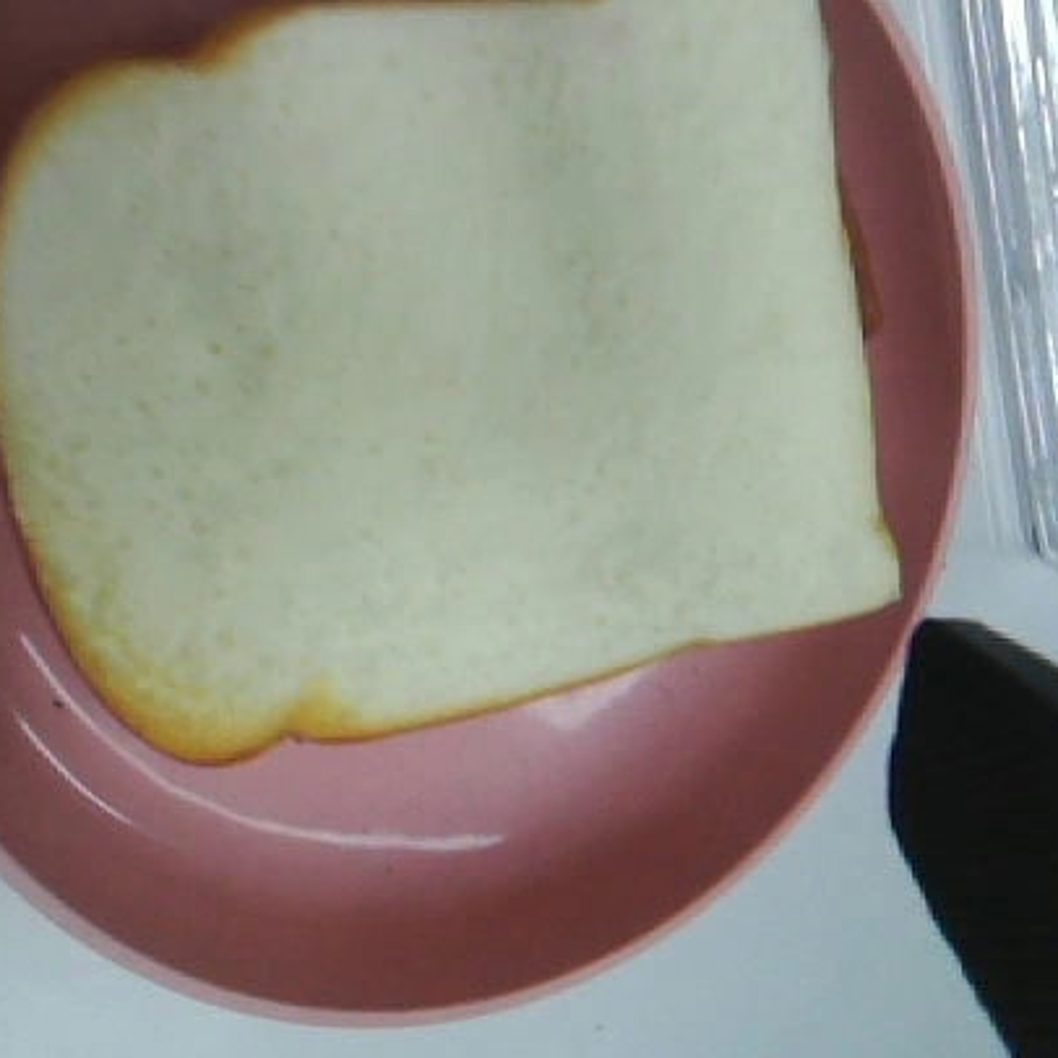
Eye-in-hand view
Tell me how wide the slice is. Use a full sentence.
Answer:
The real-world width of the slice is close to 13.3 centimetres.
